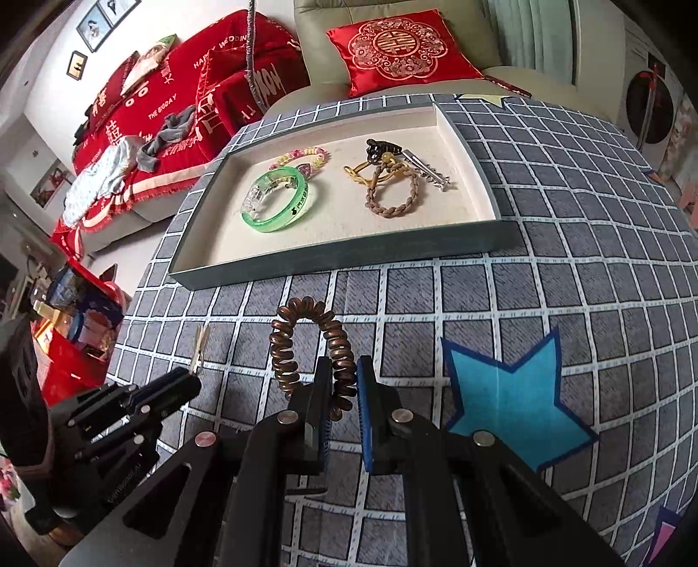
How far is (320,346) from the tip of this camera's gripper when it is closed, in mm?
57

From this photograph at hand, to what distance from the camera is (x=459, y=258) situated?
0.184m

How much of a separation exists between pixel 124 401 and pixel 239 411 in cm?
9.1

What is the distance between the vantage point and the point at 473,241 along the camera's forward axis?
0.169 meters

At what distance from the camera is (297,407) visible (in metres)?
0.083

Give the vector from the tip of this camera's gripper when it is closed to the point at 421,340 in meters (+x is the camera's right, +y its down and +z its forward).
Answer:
(0.050, -0.009, 0.037)

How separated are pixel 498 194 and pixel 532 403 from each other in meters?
0.178

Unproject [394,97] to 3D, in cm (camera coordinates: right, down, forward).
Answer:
(8.6, -32.9, 34.5)

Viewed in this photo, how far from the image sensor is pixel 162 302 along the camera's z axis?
266 mm

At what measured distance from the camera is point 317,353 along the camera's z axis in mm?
182

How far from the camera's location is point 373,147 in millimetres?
245

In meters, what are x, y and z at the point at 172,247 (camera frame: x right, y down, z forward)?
(-0.232, -0.069, 0.313)

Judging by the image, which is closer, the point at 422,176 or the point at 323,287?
the point at 323,287

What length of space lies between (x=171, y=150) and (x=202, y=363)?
1180mm

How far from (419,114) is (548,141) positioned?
172 millimetres

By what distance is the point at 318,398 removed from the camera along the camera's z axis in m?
0.085

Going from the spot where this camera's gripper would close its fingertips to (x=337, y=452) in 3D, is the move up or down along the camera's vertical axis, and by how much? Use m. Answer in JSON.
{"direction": "down", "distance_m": 0.059}

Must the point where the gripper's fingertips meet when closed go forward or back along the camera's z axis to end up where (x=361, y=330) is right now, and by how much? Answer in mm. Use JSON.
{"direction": "forward", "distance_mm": 52}

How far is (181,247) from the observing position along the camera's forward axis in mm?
243

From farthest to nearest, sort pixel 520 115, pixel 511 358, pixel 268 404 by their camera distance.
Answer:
pixel 520 115, pixel 268 404, pixel 511 358

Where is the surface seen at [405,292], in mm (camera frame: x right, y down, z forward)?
(45, -4, 185)

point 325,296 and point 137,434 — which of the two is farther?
point 325,296

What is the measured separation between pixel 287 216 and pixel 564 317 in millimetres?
244

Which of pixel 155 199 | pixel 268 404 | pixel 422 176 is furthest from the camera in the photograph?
pixel 155 199

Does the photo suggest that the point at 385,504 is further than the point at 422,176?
No

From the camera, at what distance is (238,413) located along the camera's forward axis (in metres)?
0.176

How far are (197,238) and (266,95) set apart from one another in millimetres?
928
